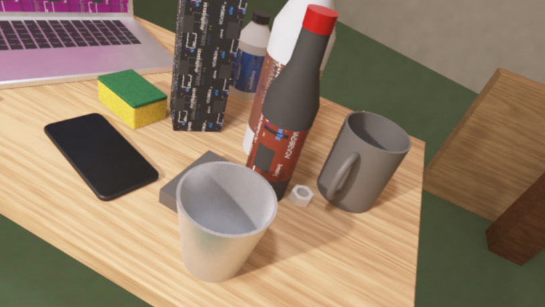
Input: What's the distance to the laptop at (56, 37) from the camera position? Answer in a sentence.
Output: I'd estimate 58.7 cm.
Input: Estimate how far from the lens the nut at (302, 193) is. Answer in a sentence.
Output: I'd say 45.5 cm.
Input: Is distance camera to the point at (105, 84) smaller than 100 cm?
Output: Yes.
Input: How much is the distance from the mug at (366, 163) to the nut at (302, 193)? Tell me briefly.
Output: approx 9.6 cm
Input: What's the z-distance of the point at (102, 72) from the camera? Answer in a sentence.
Output: I'd say 54.1 cm.
